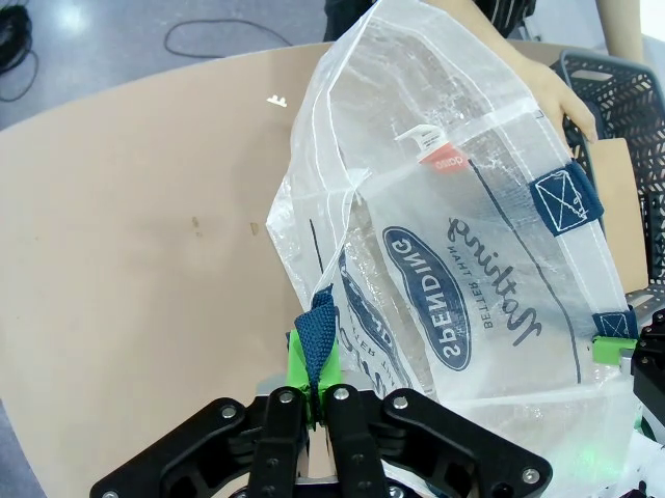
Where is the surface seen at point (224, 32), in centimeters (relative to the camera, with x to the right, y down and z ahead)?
(-40.3, -83.7, 121.2)

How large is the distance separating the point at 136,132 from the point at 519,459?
411 mm

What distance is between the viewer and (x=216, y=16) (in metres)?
1.208

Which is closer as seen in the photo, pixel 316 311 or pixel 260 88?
pixel 316 311

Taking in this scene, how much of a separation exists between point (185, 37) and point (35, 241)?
1.203m

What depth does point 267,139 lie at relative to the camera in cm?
37.0

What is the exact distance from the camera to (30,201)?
323mm

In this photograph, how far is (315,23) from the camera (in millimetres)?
1271

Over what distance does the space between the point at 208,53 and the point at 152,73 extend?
22.2cm

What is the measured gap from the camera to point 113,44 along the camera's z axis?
44.99 inches

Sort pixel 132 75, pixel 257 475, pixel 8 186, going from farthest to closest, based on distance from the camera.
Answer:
pixel 132 75
pixel 8 186
pixel 257 475

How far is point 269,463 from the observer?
0.248ft

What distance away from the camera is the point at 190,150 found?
0.357 m

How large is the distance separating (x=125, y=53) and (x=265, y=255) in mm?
1322

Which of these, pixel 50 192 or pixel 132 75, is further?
pixel 132 75

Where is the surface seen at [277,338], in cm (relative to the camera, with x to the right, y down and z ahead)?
(-5.4, 8.4, 36.8)

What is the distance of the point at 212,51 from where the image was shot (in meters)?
1.204
